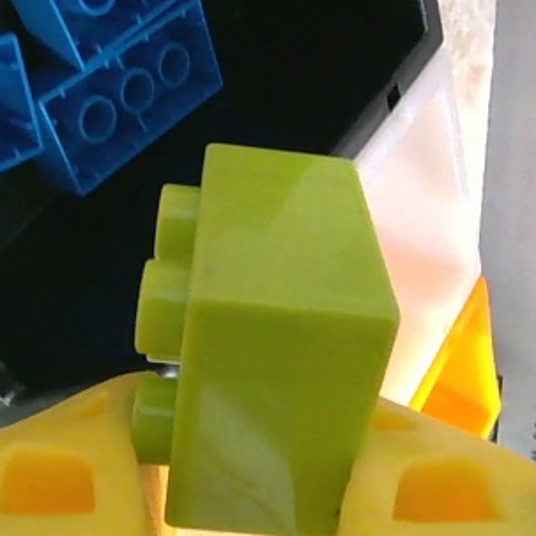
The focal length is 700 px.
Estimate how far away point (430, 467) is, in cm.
7.1
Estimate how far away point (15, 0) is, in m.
0.184
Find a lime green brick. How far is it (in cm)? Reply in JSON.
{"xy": [278, 344], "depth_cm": 6.4}
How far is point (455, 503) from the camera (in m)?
0.071
